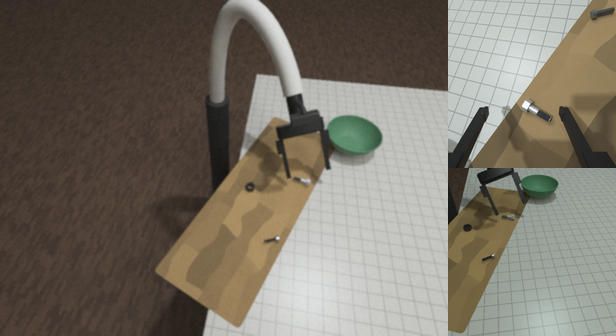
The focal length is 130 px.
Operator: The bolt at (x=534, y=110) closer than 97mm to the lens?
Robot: No
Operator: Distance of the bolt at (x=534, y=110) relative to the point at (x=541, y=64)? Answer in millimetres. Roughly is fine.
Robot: Roughly 88mm.
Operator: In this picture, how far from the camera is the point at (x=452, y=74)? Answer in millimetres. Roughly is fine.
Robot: The point at (x=452, y=74) sits about 271mm away.
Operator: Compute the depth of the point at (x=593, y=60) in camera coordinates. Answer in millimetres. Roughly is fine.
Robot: Approximately 227mm.
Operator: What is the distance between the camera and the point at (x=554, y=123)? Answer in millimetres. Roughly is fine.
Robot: Looks like 210mm.
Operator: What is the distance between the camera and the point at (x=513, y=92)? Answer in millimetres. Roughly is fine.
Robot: It's about 236mm away.
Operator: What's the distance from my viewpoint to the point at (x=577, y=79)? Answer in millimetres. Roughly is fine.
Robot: Estimated at 223mm.
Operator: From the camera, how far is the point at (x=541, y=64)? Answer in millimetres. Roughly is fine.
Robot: About 242mm from the camera.
